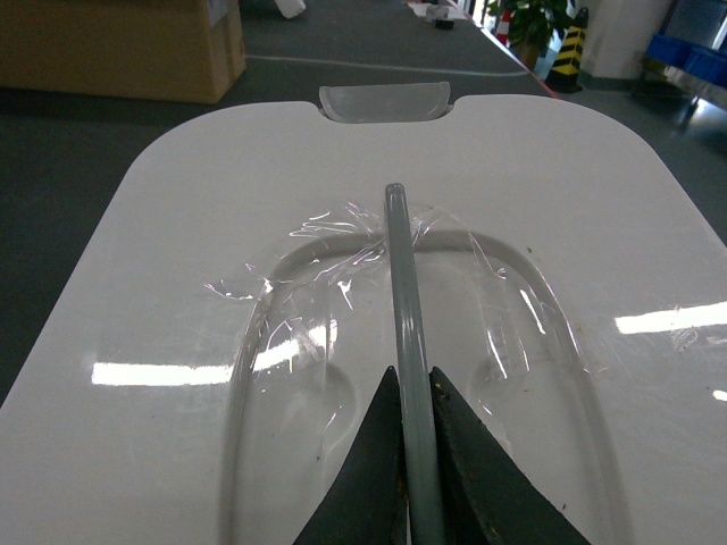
1. Need depth of point (546, 296) from the camera. (Unit: millimeters) A rough figure will do.
149mm
2. distance from camera to point (604, 403) (millimeters)? A rough figure will do.
126mm
3. Please compute the straight-line distance between point (299, 452) and point (293, 240). (Unit: millimeters) A rough figure will do.
74mm
4. Am I right that point (631, 457) is closer to the camera than point (293, 240), or not?
Yes
5. Need depth of point (261, 86) from the camera. (Unit: millimeters) A rough figure will do.
1027mm
